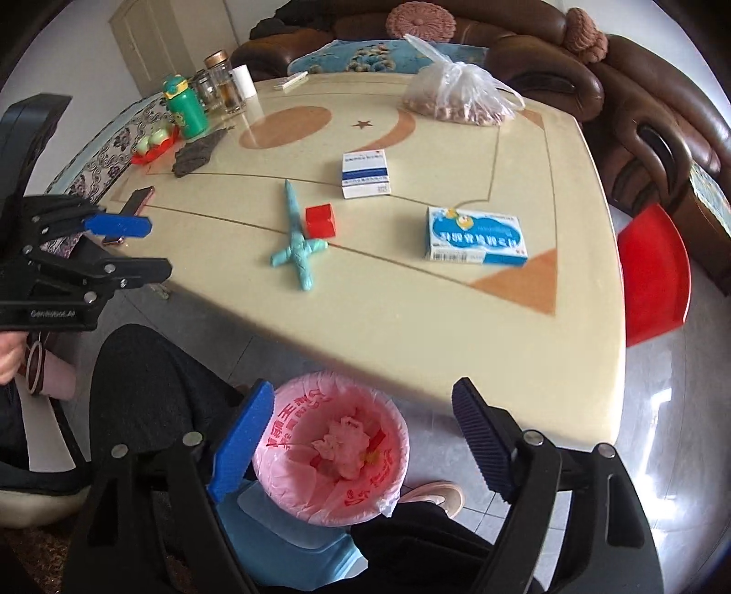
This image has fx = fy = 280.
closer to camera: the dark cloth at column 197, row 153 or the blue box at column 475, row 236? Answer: blue box
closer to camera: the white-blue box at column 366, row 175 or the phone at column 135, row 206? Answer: white-blue box
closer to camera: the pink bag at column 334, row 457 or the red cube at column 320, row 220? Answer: red cube
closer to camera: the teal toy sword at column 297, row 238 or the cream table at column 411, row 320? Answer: cream table
